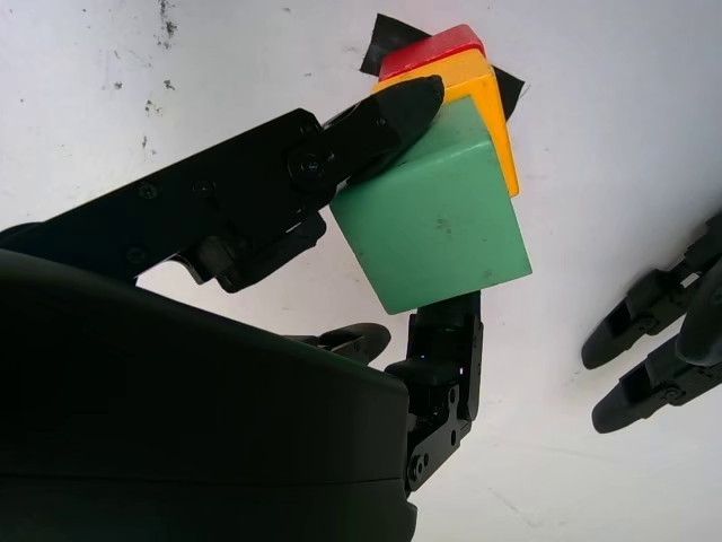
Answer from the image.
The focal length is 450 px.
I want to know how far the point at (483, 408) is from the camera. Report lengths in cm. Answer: 40.5 cm
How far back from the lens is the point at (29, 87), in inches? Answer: 10.3 in
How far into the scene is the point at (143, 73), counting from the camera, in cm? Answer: 25.1 cm
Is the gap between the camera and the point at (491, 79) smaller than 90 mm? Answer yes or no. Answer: No
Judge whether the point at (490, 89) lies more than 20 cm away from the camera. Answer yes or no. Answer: No
